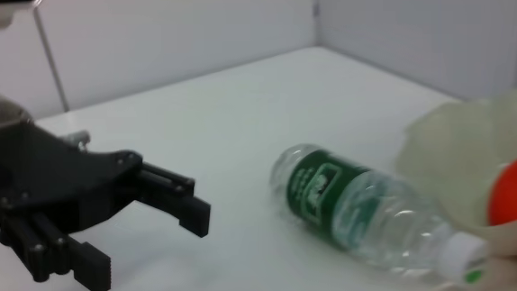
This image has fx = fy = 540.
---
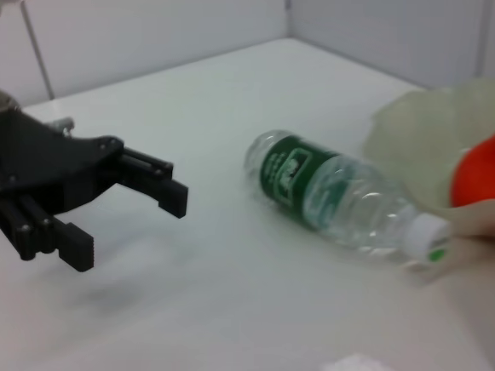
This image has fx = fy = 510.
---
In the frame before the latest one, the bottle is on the right.
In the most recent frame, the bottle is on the right.
